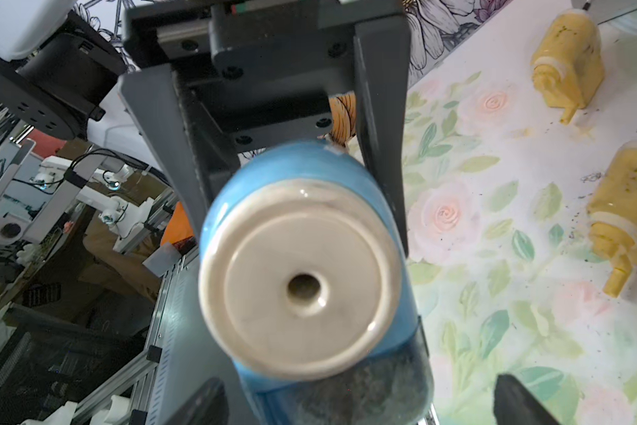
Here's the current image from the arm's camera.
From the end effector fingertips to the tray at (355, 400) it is 1.4 cm.
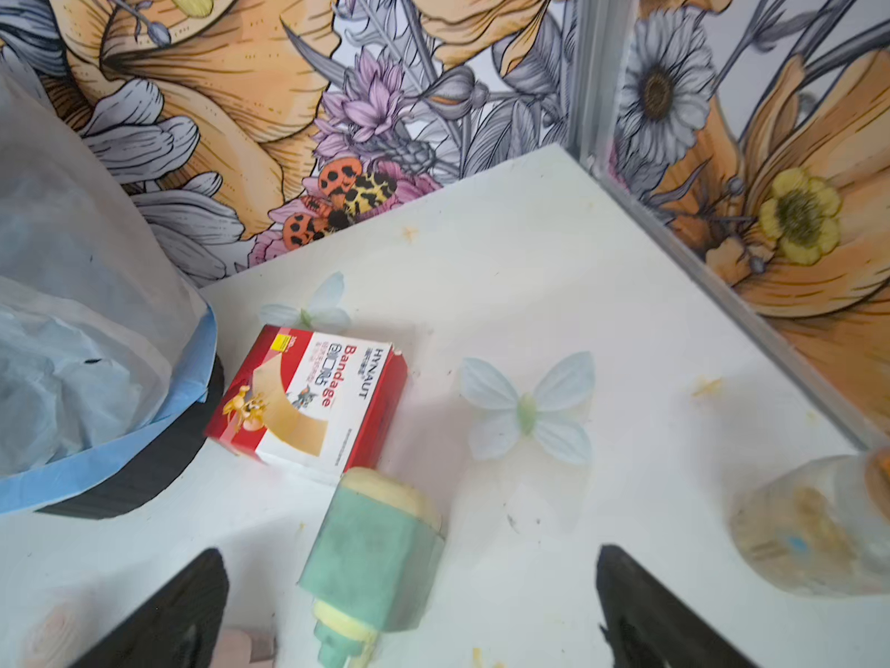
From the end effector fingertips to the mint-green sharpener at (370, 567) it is 10.1 cm.
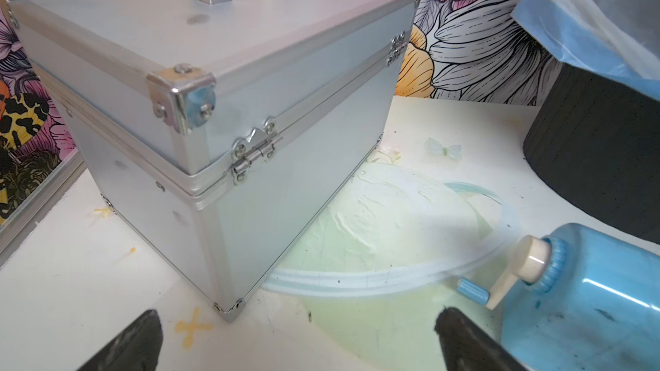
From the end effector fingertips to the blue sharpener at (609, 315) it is 15.6 cm.
